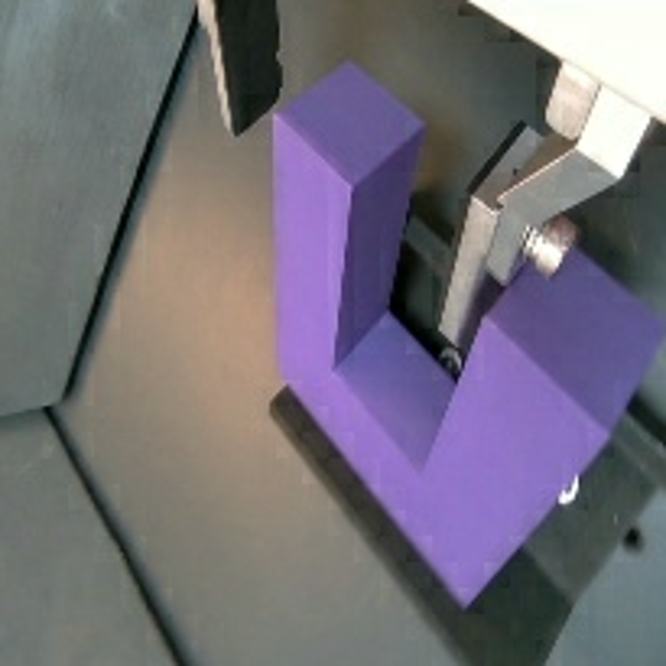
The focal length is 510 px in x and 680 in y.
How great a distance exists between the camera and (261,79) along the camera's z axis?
0.157 meters

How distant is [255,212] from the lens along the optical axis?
256 mm

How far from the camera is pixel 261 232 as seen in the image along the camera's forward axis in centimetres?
25.5

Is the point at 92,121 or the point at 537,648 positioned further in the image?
the point at 92,121

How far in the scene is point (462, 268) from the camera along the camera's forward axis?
118mm

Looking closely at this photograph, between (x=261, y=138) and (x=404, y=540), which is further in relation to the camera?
(x=261, y=138)

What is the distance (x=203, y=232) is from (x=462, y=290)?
187 mm

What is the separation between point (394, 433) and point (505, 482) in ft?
0.145

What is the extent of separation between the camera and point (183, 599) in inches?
11.50

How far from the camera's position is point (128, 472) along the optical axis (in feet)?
1.024

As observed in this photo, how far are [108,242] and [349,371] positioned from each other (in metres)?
0.193

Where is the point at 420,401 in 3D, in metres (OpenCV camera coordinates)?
(0.030, 0.017, 0.174)

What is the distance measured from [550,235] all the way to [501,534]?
0.213 ft

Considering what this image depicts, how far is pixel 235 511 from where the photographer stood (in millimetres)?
270

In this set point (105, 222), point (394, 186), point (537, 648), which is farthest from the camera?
point (105, 222)

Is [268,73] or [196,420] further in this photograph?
[196,420]

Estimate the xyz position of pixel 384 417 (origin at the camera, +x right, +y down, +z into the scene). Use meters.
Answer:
(0.017, 0.021, 0.171)

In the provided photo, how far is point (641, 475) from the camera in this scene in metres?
0.173

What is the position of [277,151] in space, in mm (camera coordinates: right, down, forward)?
(-16, -39, 142)

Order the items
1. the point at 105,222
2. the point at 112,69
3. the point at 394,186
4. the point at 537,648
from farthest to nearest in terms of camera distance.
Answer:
the point at 105,222 > the point at 112,69 > the point at 537,648 > the point at 394,186

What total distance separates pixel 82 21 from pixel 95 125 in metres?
0.041

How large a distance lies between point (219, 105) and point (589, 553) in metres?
0.228

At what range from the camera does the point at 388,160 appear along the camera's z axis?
0.132m
